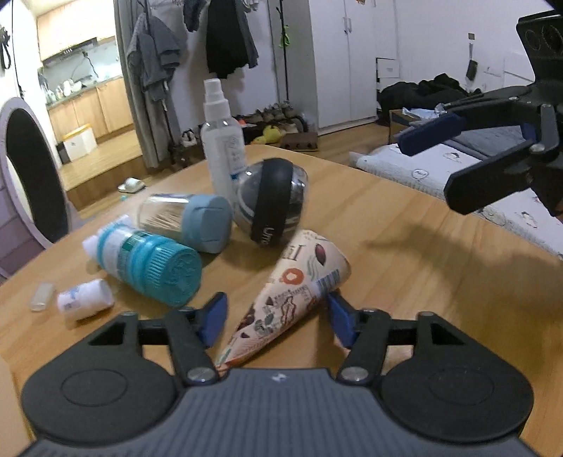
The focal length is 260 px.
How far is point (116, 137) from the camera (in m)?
2.50
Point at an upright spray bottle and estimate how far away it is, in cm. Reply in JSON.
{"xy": [221, 140], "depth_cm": 21.6}
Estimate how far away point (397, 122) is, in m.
1.12
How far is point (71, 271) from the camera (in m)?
0.22
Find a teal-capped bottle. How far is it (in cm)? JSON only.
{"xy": [147, 260], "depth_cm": 16.0}
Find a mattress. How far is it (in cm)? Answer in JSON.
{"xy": [439, 168], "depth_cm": 46.9}
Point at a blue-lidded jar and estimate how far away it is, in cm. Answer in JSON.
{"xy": [186, 220], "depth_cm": 19.5}
